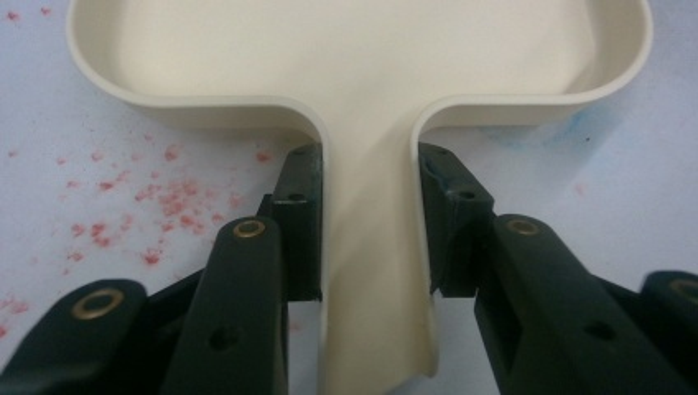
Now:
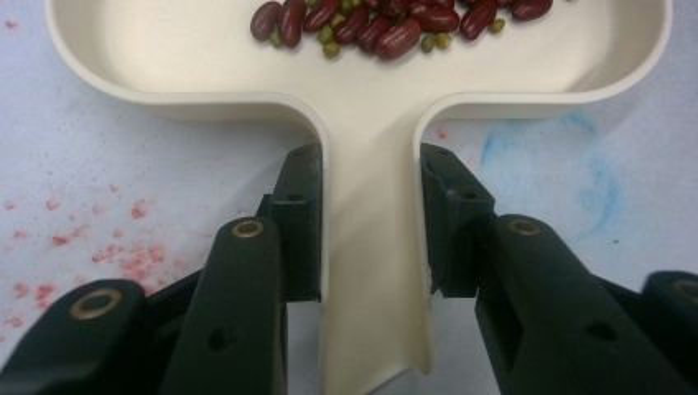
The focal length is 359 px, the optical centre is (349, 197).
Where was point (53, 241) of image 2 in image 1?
[100, 187]
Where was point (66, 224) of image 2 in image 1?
[109, 172]
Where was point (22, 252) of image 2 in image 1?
[74, 199]
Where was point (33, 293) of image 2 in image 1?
[88, 233]
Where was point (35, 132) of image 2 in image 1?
[75, 98]
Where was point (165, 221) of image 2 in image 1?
[195, 160]
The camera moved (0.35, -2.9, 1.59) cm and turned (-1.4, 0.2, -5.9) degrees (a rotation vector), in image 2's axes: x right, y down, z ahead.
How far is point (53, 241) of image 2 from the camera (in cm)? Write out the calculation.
Same point in image 1: (100, 187)
Lens distortion: small
With the camera's turn undone = (100, 187) rotated by (1.4, -0.2, 5.9) degrees = (100, 152)
Disparity in y = 152 - 241 = -89 px
Pixels from centre = 152 - 197 = -45 px
Depth = (focal length * move down - pixels from centre * move ahead) / disparity = (359 * (-2.9) - (-45) * 1.59) / (-89) = (-1041.1 - (-71.55)) / (-89) = -969.55 / (-89) = 10.9 cm
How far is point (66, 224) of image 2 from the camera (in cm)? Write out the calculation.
Same point in image 1: (109, 172)
Lens distortion: small
With the camera's turn undone = (109, 172) rotated by (1.4, -0.2, 5.9) degrees = (111, 138)
Disparity in y = 138 - 224 = -86 px
Pixels from centre = 138 - 197 = -59 px
Depth = (focal length * move down - pixels from centre * move ahead) / disparity = (359 * (-2.9) - (-59) * 1.59) / (-86) = (-1041.1 - (-93.81)) / (-86) = -947.29 / (-86) = 11.0 cm
